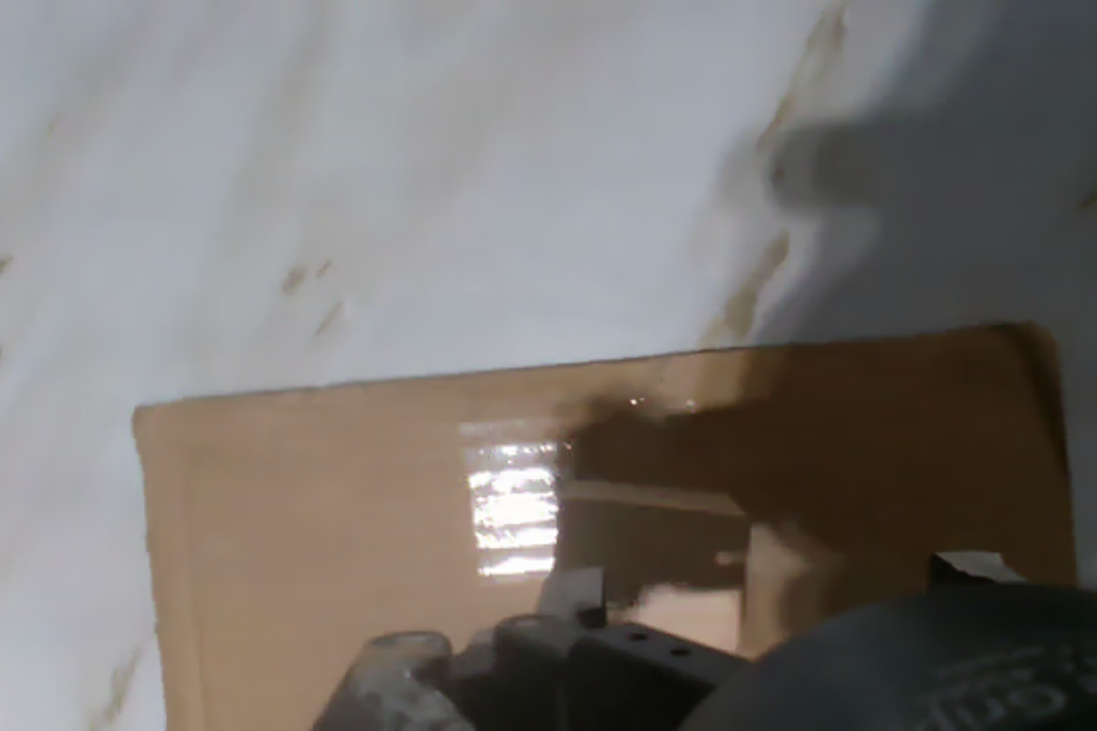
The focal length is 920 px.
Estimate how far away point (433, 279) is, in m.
0.278
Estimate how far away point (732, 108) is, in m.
0.276
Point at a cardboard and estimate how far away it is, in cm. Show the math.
Location: (356, 518)
Opposite edges: (153, 573), (1065, 485)
Span in the image = sqrt((1065 - 153)^2 + (573 - 485)^2) = 916 px
Actual span ≈ 27.3 cm
Distance from the camera = focal length * actual span / span in the image = 920 * 27.3 / 916 = 27.4 cm
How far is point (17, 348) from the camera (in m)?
0.282
